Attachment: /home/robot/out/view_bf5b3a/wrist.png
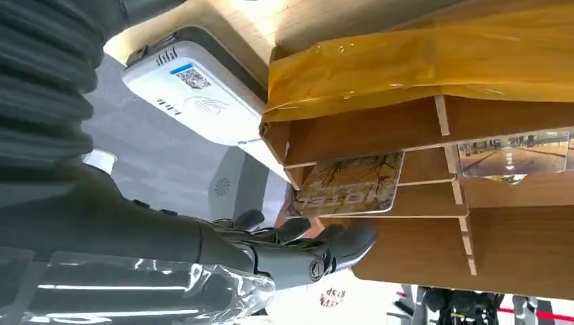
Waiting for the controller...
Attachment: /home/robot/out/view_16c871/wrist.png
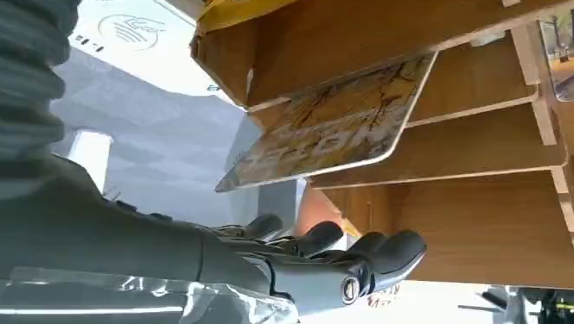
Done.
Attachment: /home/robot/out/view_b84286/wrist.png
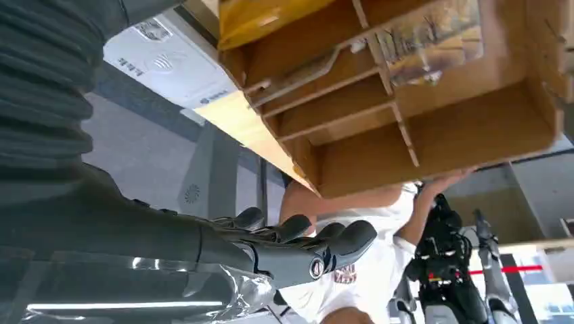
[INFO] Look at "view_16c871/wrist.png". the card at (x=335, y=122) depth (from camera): 97 mm
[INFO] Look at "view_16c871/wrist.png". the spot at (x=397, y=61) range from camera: 108 mm
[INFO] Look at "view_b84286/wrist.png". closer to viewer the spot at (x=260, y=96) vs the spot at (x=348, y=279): The spot at (x=260, y=96)
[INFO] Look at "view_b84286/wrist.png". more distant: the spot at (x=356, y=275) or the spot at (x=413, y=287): The spot at (x=413, y=287)
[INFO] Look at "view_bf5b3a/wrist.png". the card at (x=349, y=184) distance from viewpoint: 148 mm
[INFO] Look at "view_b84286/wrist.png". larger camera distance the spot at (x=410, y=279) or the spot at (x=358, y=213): The spot at (x=410, y=279)
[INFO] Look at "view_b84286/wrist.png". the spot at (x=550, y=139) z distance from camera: 216 mm
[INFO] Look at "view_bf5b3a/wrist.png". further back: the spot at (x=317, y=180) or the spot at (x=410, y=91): The spot at (x=317, y=180)
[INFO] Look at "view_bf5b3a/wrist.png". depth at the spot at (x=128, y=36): 218 mm
